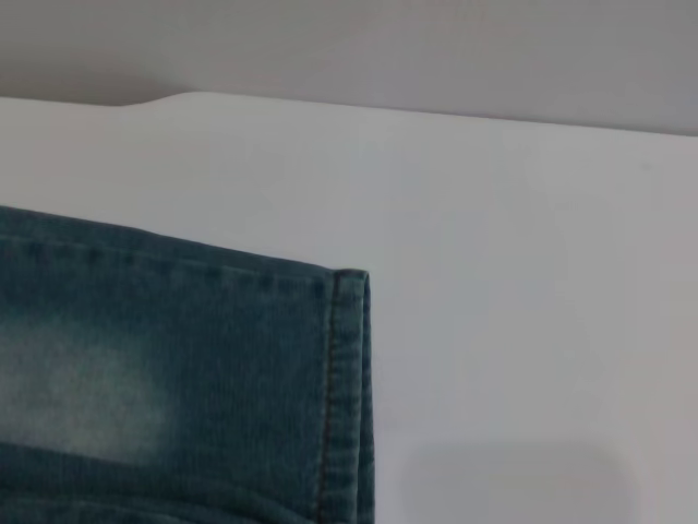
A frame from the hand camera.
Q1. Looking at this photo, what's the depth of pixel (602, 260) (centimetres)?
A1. 39.6 centimetres.

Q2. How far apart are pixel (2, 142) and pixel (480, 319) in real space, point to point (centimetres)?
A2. 29.9 centimetres.

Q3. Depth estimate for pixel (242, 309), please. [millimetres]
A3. 341 millimetres.

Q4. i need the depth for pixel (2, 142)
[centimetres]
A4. 39.7 centimetres.

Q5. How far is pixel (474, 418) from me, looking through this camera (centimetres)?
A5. 32.2 centimetres.

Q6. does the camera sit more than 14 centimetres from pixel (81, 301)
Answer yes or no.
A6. Yes.

